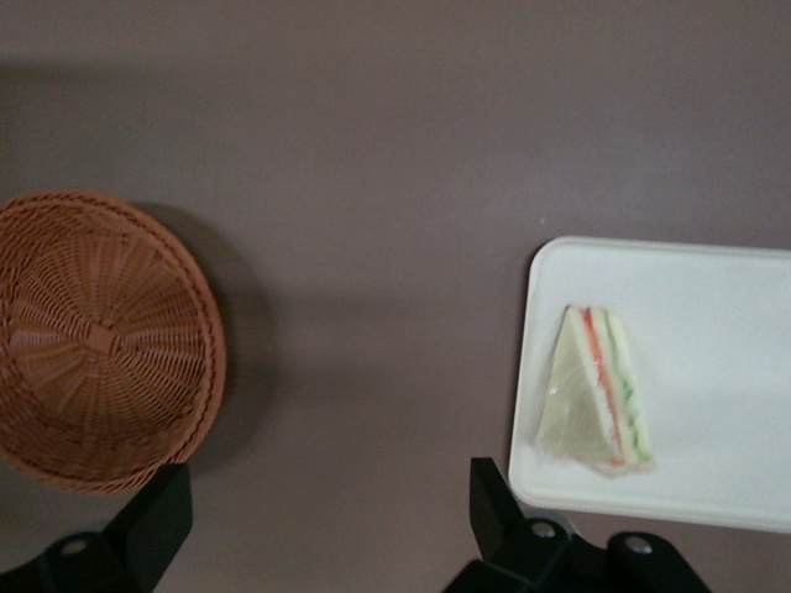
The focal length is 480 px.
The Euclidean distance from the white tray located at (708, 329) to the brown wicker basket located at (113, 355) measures 587 millimetres.
